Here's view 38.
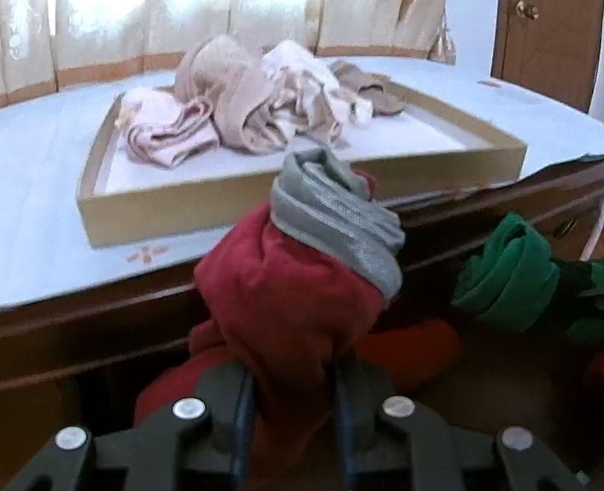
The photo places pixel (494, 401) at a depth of 25.2 cm.
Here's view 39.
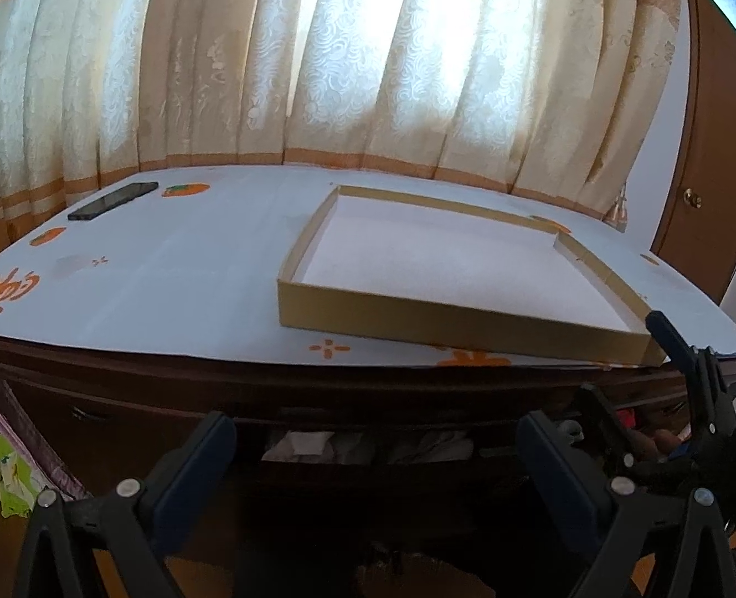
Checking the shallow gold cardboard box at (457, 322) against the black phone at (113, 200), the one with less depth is the shallow gold cardboard box.
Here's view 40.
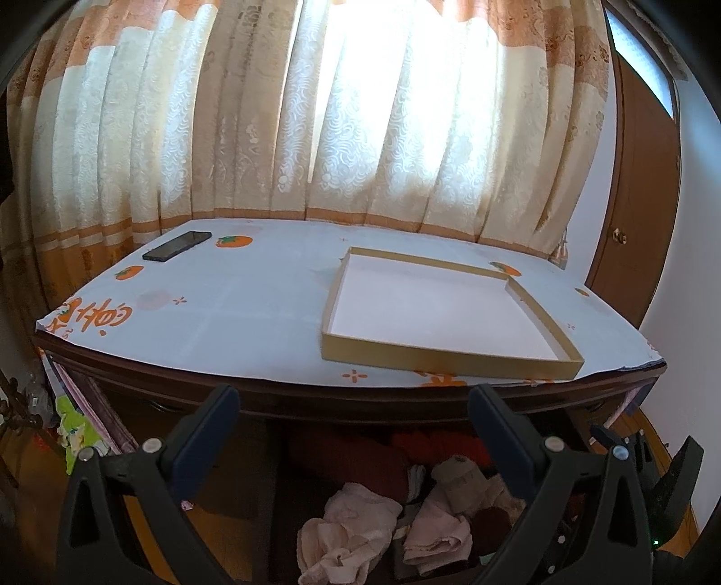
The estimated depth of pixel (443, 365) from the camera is 21.7 cm.
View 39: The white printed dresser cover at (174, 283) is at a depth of 19.7 cm.
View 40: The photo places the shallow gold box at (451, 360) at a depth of 21.4 cm.
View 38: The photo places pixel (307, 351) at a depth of 9.0 cm.
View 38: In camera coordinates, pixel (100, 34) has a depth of 47.8 cm.
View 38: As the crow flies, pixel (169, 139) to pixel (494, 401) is 29.7 cm.
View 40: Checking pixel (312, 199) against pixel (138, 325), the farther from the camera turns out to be pixel (312, 199).
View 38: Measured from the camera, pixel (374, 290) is 9.4 cm away.
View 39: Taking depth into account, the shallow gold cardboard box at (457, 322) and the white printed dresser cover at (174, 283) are 17.6 cm apart.
